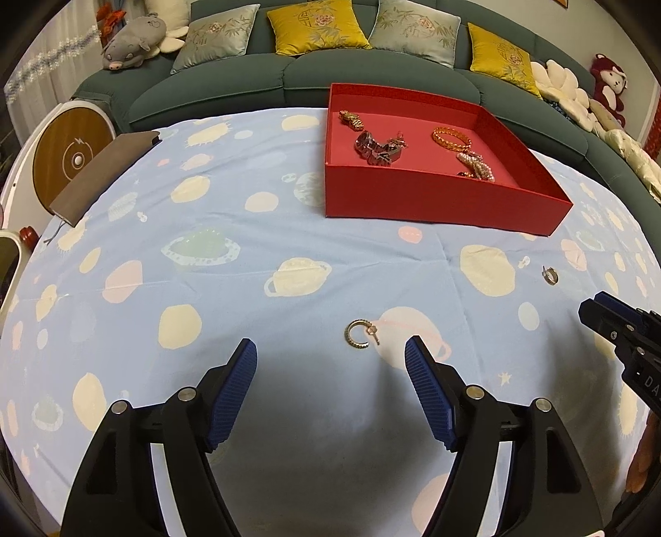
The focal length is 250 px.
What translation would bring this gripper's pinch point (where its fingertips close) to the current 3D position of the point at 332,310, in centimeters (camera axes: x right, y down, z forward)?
(0.1, -1.4, 2.6)

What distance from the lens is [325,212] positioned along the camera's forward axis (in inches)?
8.00

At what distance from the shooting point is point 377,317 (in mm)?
154

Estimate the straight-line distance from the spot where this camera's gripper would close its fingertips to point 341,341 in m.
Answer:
0.016

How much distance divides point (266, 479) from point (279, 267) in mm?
134

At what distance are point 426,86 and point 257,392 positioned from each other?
3.105 ft

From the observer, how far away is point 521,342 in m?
0.142

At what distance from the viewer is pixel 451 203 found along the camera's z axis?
0.584ft

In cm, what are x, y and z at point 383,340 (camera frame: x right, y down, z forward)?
(3.1, 3.7, 14.6)

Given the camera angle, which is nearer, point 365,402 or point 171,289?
point 365,402

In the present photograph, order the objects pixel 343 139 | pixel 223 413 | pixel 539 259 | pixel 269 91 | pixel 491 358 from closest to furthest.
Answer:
pixel 223 413 < pixel 491 358 < pixel 539 259 < pixel 343 139 < pixel 269 91

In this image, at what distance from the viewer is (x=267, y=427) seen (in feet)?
0.384

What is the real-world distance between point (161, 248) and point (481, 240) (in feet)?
0.891

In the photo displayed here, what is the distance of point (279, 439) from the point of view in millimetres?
114

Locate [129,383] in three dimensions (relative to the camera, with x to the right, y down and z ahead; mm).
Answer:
(-135, 71, 120)

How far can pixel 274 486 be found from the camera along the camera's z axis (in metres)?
0.098

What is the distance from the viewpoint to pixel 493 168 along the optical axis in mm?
260

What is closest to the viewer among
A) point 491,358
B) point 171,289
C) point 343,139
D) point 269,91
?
point 491,358

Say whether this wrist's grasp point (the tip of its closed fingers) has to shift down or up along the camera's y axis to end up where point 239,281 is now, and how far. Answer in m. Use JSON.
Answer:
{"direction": "up", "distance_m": 0.032}

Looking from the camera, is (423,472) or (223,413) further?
(423,472)

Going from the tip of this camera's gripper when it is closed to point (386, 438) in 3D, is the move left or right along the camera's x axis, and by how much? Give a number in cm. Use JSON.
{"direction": "right", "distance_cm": 2.9}

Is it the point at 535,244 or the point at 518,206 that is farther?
the point at 535,244

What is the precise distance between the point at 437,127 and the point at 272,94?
675 millimetres

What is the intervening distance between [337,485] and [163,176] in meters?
0.339

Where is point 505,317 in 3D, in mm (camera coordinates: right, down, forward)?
(126, 29, 153)

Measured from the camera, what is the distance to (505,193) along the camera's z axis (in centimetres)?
16.1

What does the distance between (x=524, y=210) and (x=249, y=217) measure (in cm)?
23.9
